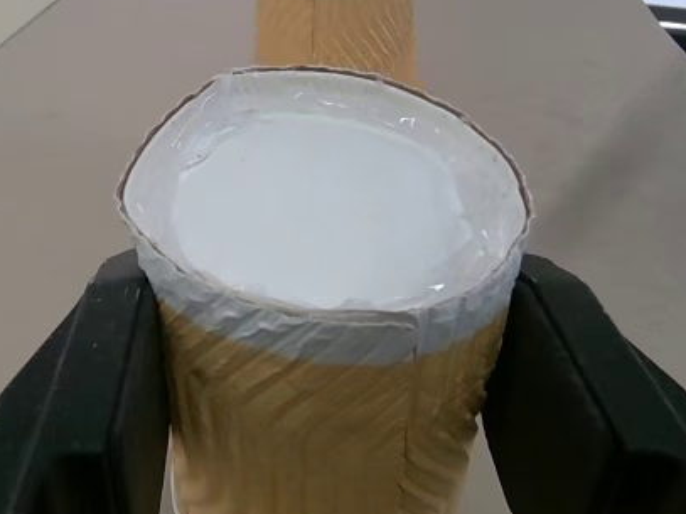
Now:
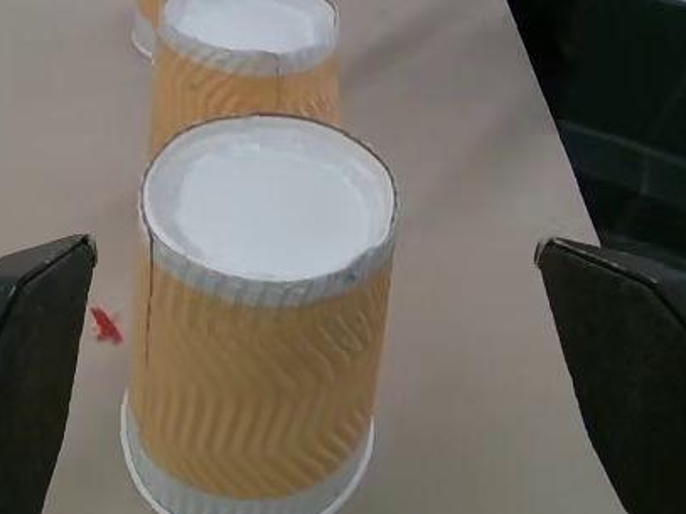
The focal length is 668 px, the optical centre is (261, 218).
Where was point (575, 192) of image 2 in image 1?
out of view
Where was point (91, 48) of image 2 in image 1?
hidden
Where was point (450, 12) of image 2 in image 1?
[644, 106]
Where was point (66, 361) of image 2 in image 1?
on the gripper
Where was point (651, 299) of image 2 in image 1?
on the gripper
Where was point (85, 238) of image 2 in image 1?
on the gripper
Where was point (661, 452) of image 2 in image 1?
on the gripper
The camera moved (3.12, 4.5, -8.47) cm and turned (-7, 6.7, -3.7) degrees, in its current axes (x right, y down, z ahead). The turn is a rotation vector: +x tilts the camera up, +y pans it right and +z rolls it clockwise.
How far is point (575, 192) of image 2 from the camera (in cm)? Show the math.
Match in image 1: out of view, so can't triangulate
Depth ≈ 27.8 cm
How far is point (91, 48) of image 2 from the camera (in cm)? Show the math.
Match in image 1: hidden, so can't triangulate
Depth ≈ 34.0 cm
